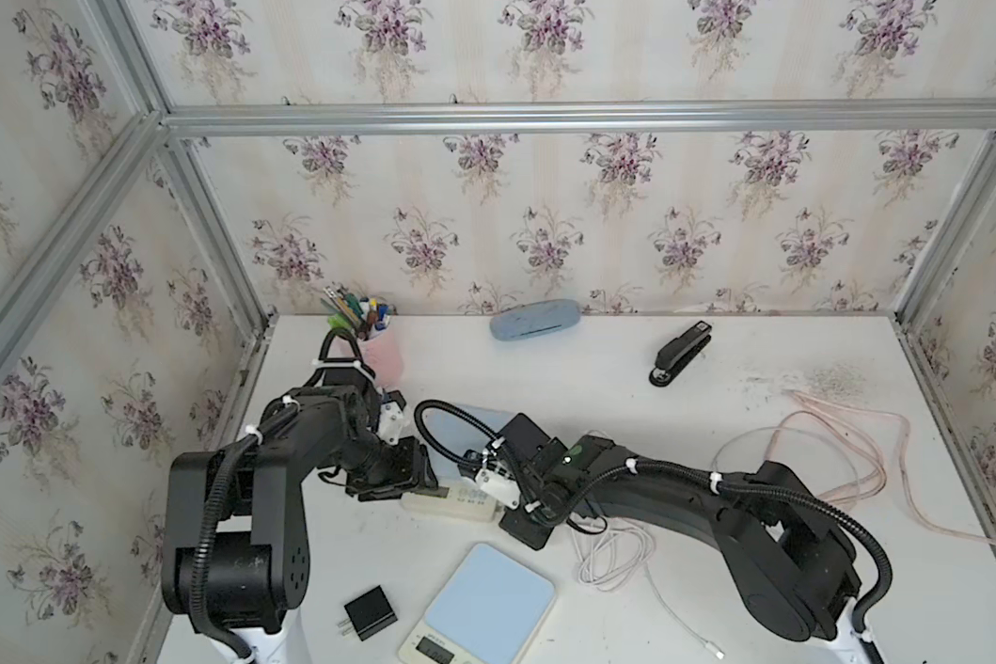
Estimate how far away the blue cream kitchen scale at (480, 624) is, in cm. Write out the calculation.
Edges: (433, 598), (527, 651)
Actual size: about 13.6 cm
Size in pixels = sqrt((527 - 433)^2 + (651 - 598)^2) = 108 px
Focal length: about 690 px
Depth = focal length * actual size / size in pixels = 690 * 13.6 / 108 = 86.9 cm
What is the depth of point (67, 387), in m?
0.780
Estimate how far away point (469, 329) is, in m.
1.239
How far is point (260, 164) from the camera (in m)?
1.027
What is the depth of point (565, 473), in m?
0.724
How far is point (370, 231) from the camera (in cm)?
112.4
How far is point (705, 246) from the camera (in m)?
1.167
